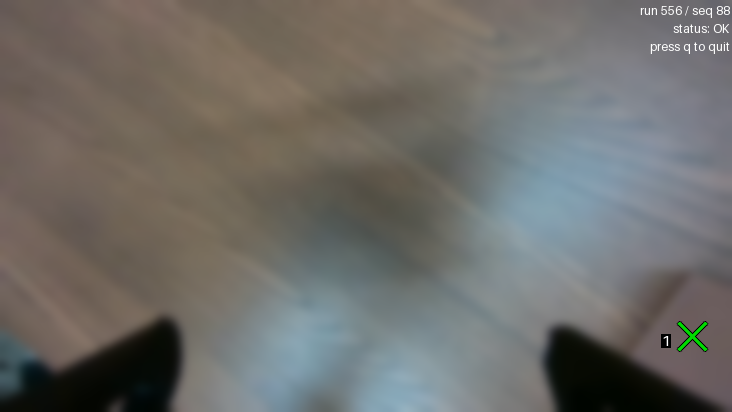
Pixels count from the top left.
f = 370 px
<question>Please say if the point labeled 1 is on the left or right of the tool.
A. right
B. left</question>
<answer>A</answer>
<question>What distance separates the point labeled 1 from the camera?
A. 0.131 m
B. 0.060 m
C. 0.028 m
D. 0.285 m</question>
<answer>D</answer>
